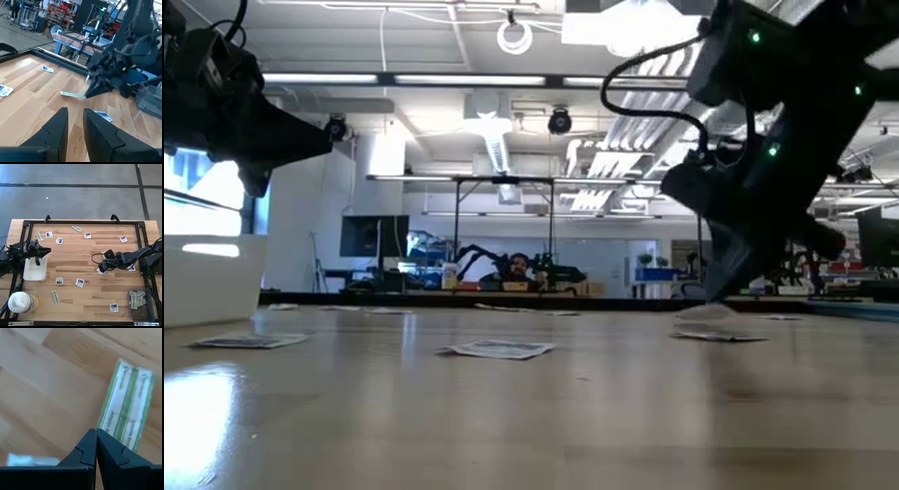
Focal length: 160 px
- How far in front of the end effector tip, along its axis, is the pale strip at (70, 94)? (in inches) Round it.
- 16 inches from the fingertips.
